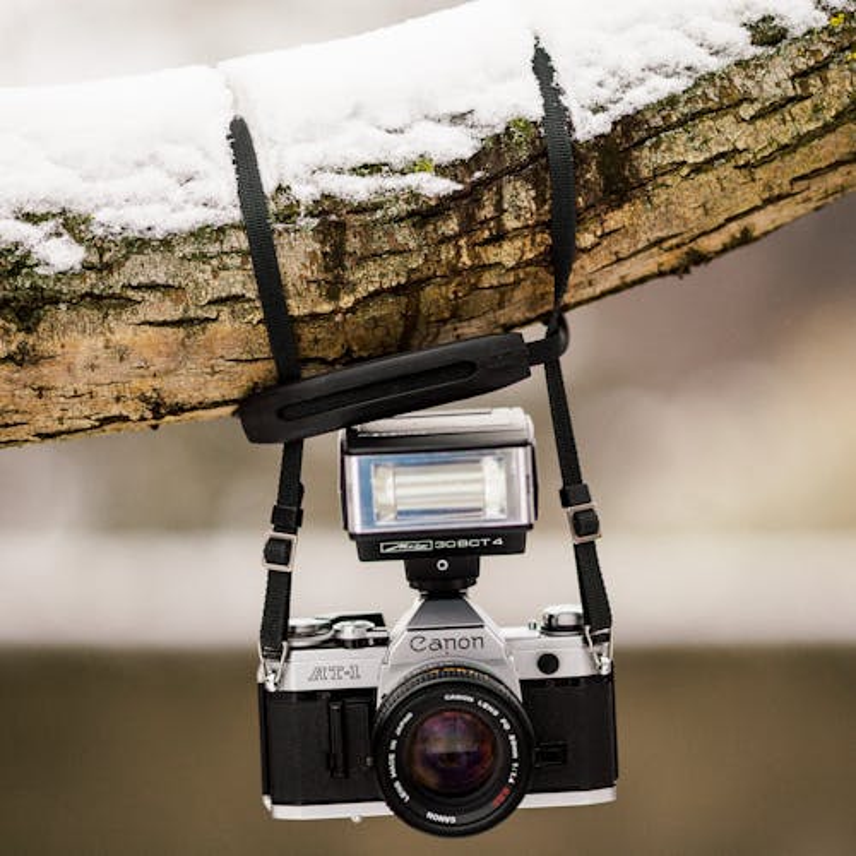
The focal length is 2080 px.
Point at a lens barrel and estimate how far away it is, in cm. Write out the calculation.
Location: (452, 750)
Endpoints: (440, 666), (464, 834)
Size in the image = √((464 − 440)² + (834 − 666)²) = 170 px
Physical size ≈ 6.7 cm
Depth = focal length × physical size / size in the image = 2080 × 6.7 / 170 = 82.0 cm
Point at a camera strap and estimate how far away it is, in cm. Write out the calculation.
Location: (399, 403)
Endpoints: (276, 685), (538, 43)
Size in the image = √((538 − 276)² + (685 − 43)²) = 693 px
Physical size ≈ 25.1 cm
Depth = focal length × physical size / size in the image = 2080 × 25.1 / 693 = 75.3 cm
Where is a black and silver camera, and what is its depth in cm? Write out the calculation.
Location: (444, 654)
Endpoints: (427, 829), (451, 415)
Size in the image = √((451 − 427)² + (829 − 415)²) = 415 px
Physical size ≈ 16.6 cm
Depth = focal length × physical size / size in the image = 2080 × 16.6 / 415 = 83.2 cm
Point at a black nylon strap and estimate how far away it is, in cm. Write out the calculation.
Location: (540, 351)
Endpoints: (283, 654), (540, 48)
Size in the image = √((540 − 283)² + (654 − 48)²) = 658 px
Physical size ≈ 24.7 cm
Depth = focal length × physical size / size in the image = 2080 × 24.7 / 658 = 78.1 cm
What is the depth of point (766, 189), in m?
0.76
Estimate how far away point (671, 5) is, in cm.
74.0
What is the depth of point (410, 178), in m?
0.73
